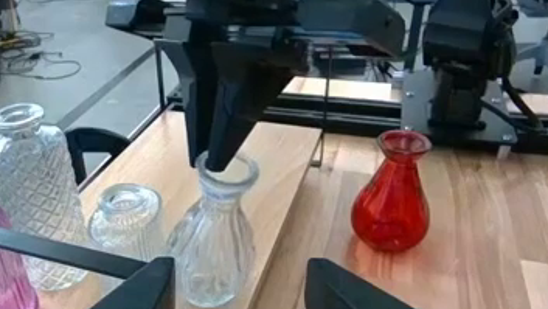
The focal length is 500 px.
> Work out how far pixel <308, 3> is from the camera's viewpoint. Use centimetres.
24.8
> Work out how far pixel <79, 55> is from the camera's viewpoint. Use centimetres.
362.0
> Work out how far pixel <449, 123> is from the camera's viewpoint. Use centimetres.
64.6
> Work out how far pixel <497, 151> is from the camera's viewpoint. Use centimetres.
63.0
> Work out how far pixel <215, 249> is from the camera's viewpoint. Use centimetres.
31.9
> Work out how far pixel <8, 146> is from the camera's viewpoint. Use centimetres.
30.1
